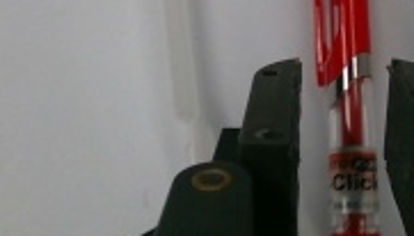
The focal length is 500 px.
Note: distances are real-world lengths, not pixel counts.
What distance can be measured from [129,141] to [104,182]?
12mm

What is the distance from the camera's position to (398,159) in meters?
0.084

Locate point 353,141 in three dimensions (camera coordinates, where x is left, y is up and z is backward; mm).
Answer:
(-34, -5, -112)

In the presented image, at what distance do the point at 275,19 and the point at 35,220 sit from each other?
80mm

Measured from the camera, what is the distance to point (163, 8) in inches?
5.59

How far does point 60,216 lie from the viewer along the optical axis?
0.135m

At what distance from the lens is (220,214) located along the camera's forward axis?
0.065 metres

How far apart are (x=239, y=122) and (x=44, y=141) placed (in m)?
0.051

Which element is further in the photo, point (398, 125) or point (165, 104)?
point (165, 104)

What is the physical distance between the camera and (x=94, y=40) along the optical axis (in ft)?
0.470

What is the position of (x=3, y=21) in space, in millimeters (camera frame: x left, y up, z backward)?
(56, 27, -148)

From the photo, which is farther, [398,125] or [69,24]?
[69,24]

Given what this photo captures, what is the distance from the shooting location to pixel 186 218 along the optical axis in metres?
0.065

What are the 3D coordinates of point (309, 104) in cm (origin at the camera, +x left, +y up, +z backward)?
(-2.7, 0.4, -13.0)

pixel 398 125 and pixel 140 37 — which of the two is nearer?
pixel 398 125

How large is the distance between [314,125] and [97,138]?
57mm

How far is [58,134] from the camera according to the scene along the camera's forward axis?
139 millimetres

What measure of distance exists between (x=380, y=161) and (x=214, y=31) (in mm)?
58

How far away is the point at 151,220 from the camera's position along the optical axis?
13.1 centimetres

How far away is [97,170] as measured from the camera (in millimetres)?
136
